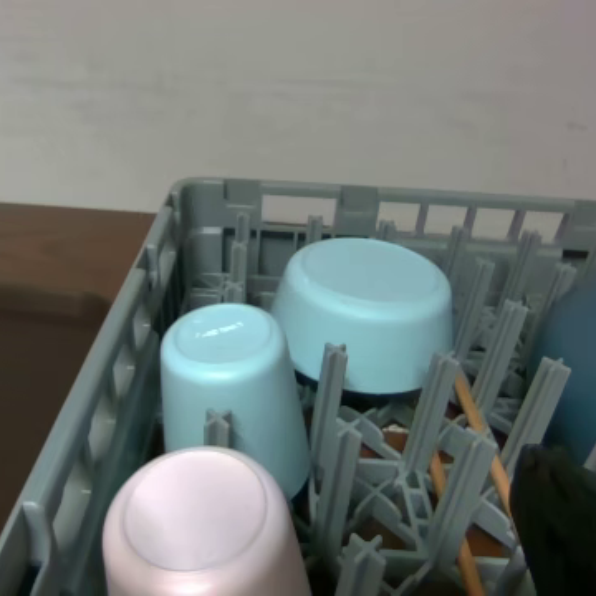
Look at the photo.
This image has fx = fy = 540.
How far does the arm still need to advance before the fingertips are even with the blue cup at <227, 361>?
Approx. 4.8 in.
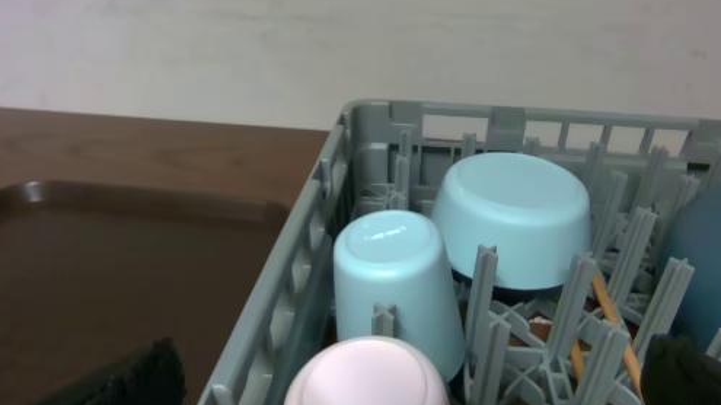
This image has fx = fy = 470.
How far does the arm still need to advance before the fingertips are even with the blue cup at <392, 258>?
Approx. 4.8 in.
